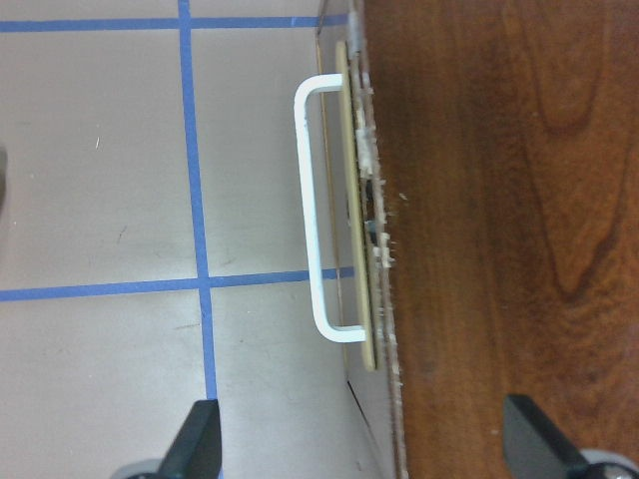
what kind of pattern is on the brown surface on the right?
dark wavy wood grain
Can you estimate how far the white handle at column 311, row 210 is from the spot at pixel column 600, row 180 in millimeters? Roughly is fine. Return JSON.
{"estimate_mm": 162}
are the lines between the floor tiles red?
No, the lines between the tiles are blue.
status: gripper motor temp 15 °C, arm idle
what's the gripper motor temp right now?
The gripper motor is at 15 °C.
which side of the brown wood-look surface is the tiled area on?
The tiled area is to the left of the brown surface.
